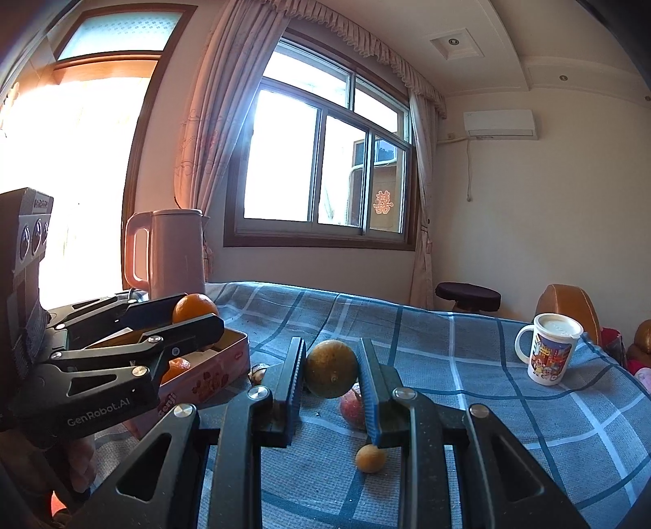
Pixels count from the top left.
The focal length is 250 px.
1. Distance of pixel (170, 152) from the lens? Roughly is fine. Use a full sentence.
From the lens, pixel (170, 152) is about 0.9 m away.
2. How far does pixel (257, 341) lie from the point of view of this shot? Roughly is fine. Use a full sentence.
Pixel (257, 341) appears at a camera distance of 0.4 m.
3. Give me the difference in range between pixel (484, 221) and pixel (186, 253), the first being farther. Roughly is fine. Use a full sentence.
Pixel (484, 221) is more remote from the camera than pixel (186, 253) by 1.6 m.
4. Estimate the real-world distance between pixel (363, 193) and pixel (484, 221). Roughly is fine. Use a full sentence.
The vector from pixel (363, 193) to pixel (484, 221) has a length of 1.3 m.
5. the depth at pixel (363, 193)? Roughly is fine. Use a full sentence.
In camera coordinates, pixel (363, 193) has a depth of 1.9 m.
